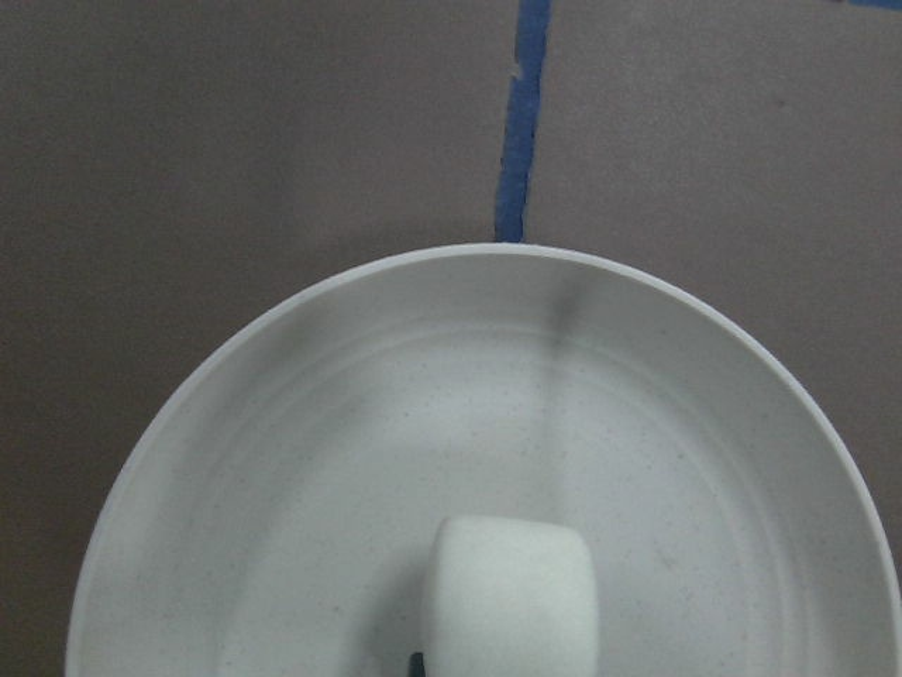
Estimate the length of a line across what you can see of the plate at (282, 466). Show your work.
Actual size ≈ 18.6 cm
Opposite edges: (128, 460), (851, 460)
Apparent size = 851 - 128 = 723 px
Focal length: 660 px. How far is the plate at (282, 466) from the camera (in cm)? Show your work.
Distance = focal length * actual size / apparent size = 660 * 18.6 / 723 = 17.0 cm
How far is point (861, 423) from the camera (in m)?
0.199
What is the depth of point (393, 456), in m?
0.186
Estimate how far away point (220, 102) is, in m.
0.198
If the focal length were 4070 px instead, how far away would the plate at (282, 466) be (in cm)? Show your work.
Distance = focal length * actual size / apparent size = 4070 * 18.6 / 723 = 104.7 cm
